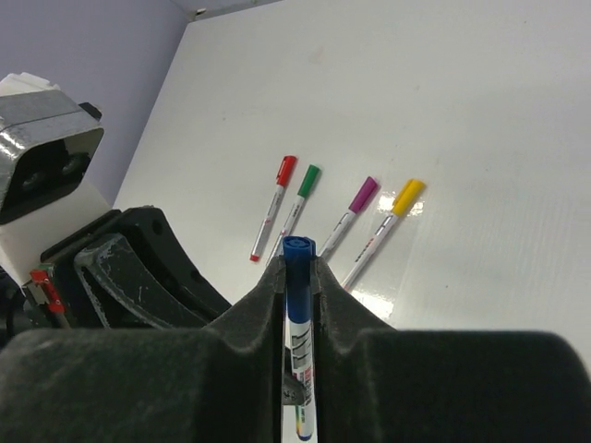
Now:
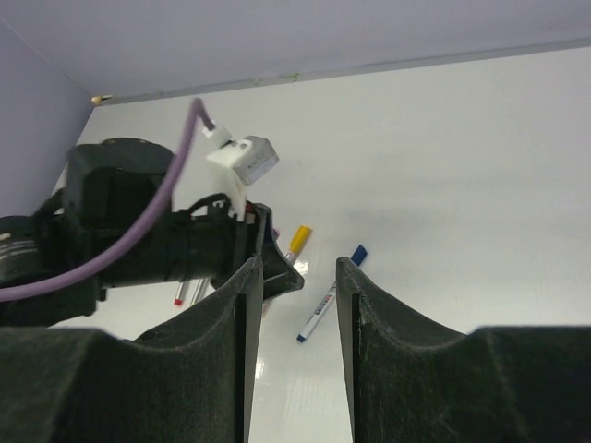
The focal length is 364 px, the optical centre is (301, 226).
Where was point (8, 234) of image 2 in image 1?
moved
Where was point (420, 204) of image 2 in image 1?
out of view
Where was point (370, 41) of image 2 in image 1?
out of view
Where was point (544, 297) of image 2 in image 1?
out of view
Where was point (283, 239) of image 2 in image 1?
[384, 195]
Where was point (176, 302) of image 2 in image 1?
[253, 258]
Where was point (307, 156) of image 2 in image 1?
[430, 77]
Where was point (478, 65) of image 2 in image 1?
out of view
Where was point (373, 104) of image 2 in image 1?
out of view
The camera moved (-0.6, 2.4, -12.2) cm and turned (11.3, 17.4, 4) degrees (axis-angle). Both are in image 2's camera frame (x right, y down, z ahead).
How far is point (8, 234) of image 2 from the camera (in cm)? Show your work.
In image 1: it moved, so can't triangulate
Estimated depth ≈ 24.1 cm
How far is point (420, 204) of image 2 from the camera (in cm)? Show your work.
In image 1: out of view, so can't triangulate
Estimated depth ≈ 46.8 cm
